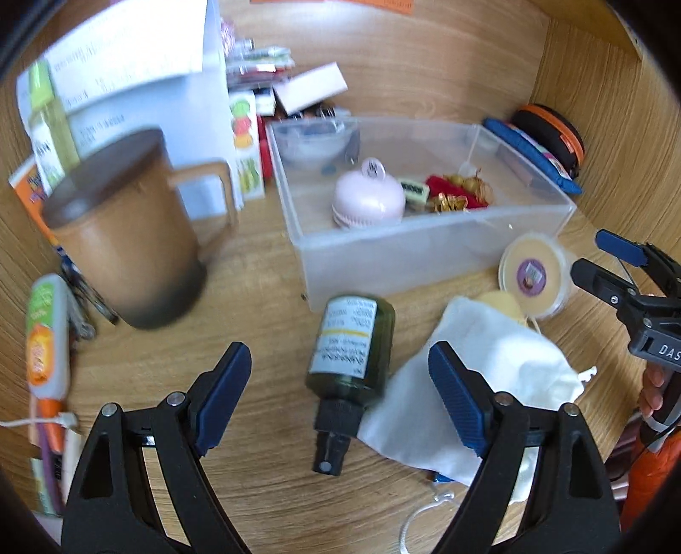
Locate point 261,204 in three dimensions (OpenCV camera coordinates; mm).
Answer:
(-78, -70, 242)

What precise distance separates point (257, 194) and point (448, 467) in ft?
0.88

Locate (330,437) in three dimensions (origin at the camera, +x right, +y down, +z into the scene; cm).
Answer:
(-0.5, 7.3, 10.3)

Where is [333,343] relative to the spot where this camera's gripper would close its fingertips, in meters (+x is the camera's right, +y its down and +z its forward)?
(-0.003, -0.003, -0.010)

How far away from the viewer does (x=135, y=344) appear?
0.466 ft

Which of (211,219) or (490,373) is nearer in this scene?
(490,373)

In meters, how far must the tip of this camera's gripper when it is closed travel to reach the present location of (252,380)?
0.06

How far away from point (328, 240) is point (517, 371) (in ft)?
0.36

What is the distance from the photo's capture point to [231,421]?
12.4 centimetres

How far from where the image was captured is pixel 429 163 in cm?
28.5

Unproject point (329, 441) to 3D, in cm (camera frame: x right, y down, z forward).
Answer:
(-0.5, 7.5, 10.2)

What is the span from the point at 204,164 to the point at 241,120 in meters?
0.09

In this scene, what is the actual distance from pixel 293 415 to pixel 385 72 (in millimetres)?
402

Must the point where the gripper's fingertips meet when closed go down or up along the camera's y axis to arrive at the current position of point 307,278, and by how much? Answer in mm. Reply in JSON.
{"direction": "up", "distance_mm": 33}

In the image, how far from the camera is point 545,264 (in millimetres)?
148

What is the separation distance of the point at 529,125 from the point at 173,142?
1.743 ft

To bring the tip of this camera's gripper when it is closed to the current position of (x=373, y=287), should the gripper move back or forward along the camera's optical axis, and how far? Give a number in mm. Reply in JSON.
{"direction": "forward", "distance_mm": 41}

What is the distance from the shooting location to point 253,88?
17.8cm

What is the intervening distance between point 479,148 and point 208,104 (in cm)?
30.4

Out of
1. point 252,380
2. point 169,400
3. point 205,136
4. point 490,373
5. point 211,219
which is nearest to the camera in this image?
point 169,400

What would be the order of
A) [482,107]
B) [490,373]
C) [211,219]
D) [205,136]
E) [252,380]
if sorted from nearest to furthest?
[490,373] → [252,380] → [205,136] → [211,219] → [482,107]

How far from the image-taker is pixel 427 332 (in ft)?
0.56

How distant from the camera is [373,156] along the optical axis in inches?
10.37

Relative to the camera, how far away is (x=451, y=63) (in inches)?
10.99

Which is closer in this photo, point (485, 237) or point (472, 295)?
point (485, 237)

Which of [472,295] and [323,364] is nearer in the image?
[323,364]

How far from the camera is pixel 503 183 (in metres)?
0.25
